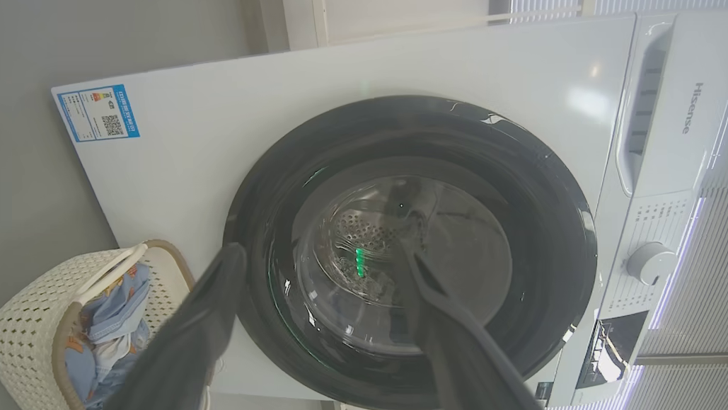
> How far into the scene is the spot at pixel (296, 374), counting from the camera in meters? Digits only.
0.543
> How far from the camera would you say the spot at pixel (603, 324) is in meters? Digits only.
0.536
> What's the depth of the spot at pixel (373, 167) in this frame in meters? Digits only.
0.440
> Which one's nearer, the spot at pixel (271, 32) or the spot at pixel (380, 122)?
spot at pixel (380, 122)
